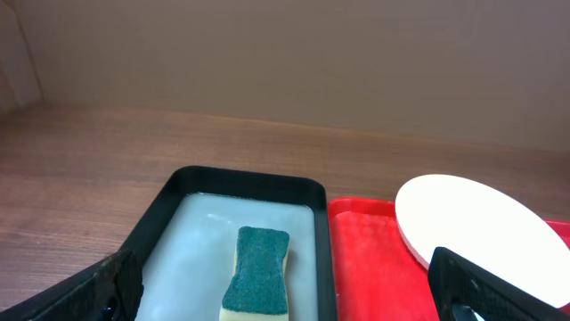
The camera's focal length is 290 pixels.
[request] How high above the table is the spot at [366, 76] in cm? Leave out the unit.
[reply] 11.5
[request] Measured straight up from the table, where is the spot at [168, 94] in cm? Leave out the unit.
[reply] 3.6
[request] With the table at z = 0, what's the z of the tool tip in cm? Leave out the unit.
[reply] 17.0
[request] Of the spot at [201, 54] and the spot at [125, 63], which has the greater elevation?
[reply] spot at [201, 54]
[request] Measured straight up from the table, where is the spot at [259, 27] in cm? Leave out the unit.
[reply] 18.1
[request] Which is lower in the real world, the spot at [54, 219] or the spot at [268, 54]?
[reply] spot at [54, 219]
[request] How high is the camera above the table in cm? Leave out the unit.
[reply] 24.8
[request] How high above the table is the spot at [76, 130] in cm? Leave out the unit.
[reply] 0.0
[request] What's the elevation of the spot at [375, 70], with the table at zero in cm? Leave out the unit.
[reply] 12.9
